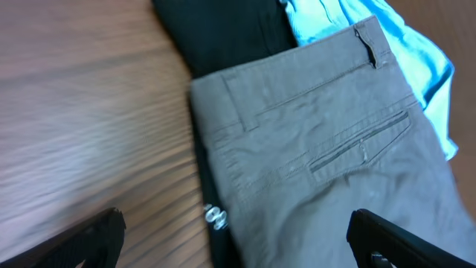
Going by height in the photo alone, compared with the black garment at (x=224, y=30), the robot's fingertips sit lower.
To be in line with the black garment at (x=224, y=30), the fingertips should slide 1.0 centimetres to the left.
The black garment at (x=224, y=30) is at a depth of 19.3 centimetres.
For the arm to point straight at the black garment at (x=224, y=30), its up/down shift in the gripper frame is 6.5 centimetres up.
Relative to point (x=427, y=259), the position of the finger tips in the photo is higher.
